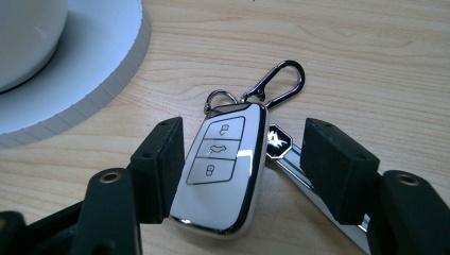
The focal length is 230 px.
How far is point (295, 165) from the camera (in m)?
0.12
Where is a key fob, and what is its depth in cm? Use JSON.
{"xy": [215, 197], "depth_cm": 10.0}
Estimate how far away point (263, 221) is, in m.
0.11
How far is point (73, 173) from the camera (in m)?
0.13
